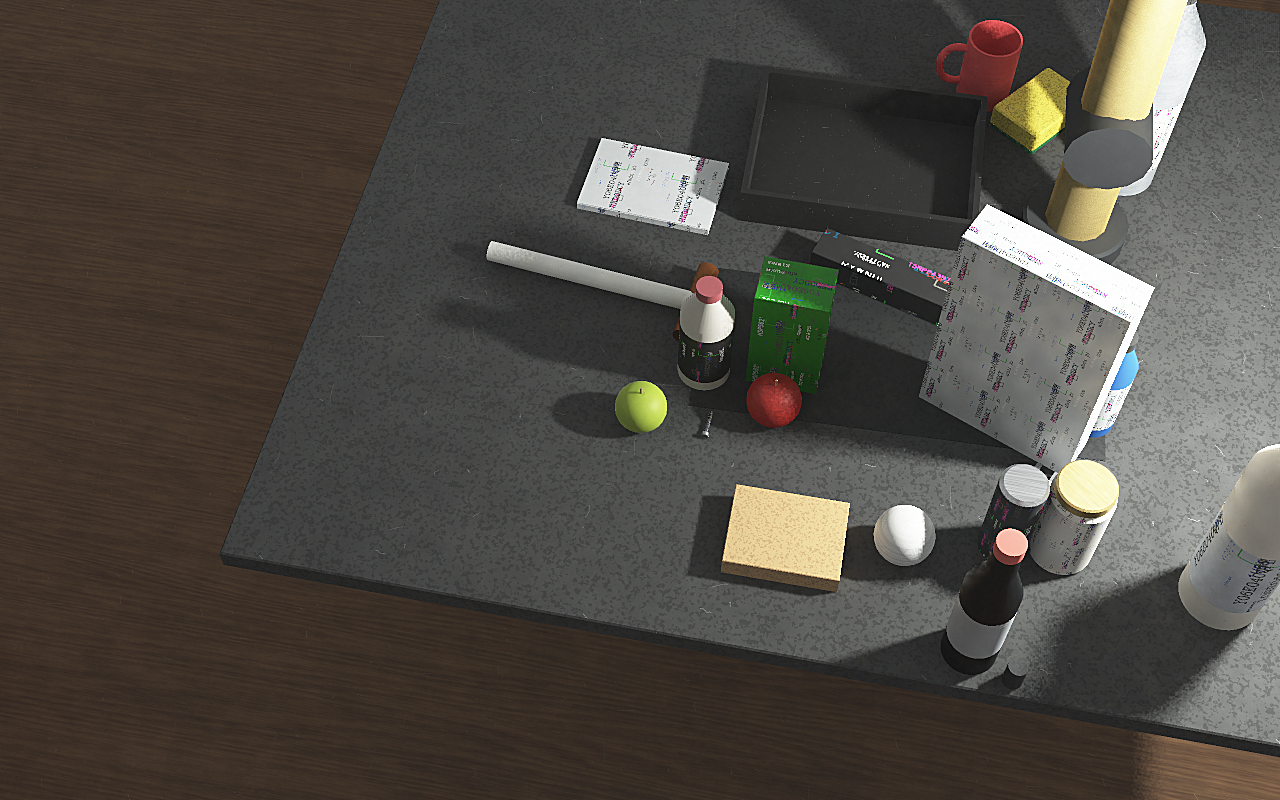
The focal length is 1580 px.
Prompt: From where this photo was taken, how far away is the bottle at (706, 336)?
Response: approximately 6 ft

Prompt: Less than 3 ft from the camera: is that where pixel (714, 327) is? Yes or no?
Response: no

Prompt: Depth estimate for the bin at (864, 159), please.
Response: approximately 7 ft

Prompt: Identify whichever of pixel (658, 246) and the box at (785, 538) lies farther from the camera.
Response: pixel (658, 246)

